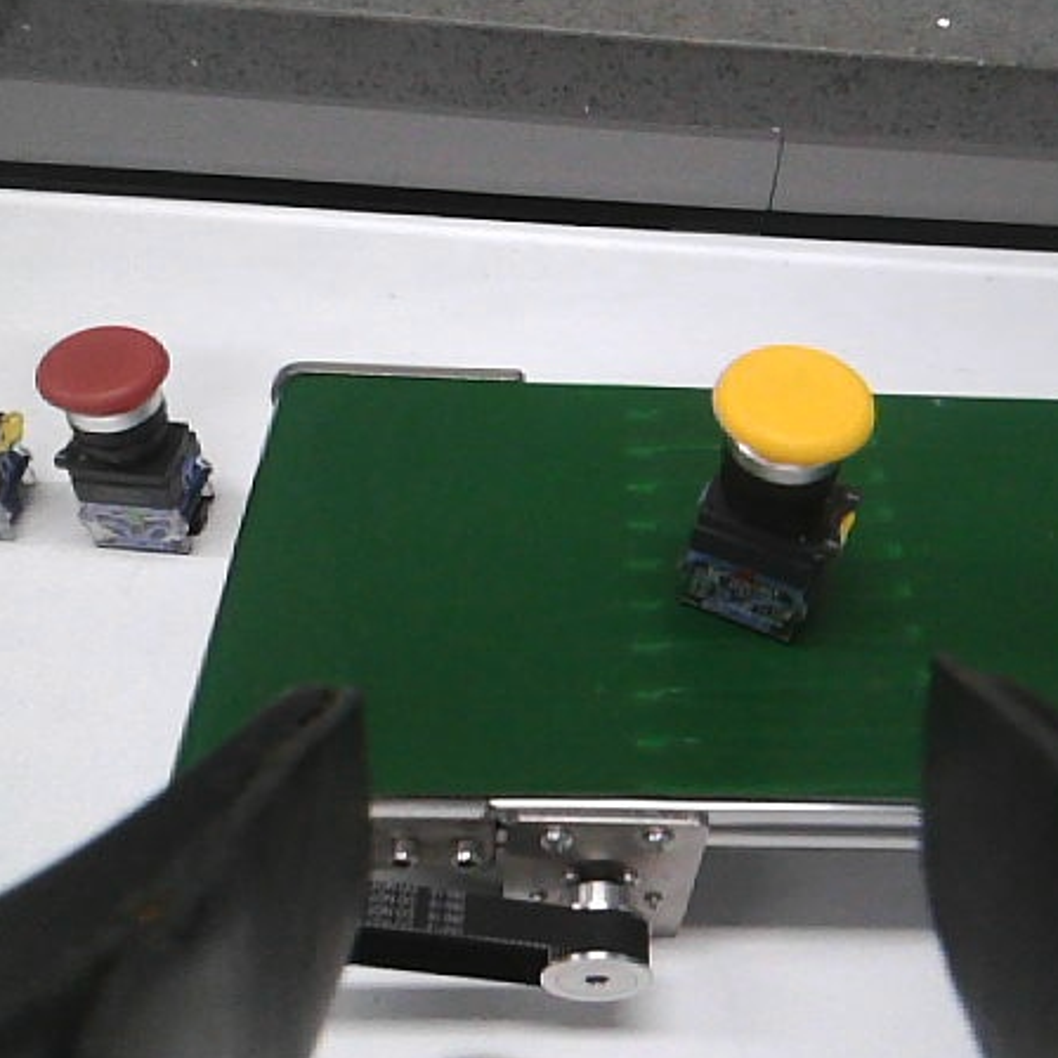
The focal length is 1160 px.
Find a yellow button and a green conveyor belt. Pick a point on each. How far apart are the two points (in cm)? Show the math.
Yellow button: pixel (792, 402), depth ≈ 27.5 cm
Green conveyor belt: pixel (456, 551), depth ≈ 33.0 cm
Offset in the image plane ≈ 9.6 cm
Depth offset = 33.0 - 27.5 = 5.5 cm
Distance = √(offset in the image plane² + depth offset²) = √(9.6² + 5.5²) = 11.1 cm
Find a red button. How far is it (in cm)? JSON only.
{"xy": [100, 371], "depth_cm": 35.6}
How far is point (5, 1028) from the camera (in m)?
0.060
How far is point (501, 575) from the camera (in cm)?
32.5
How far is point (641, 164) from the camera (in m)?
0.534
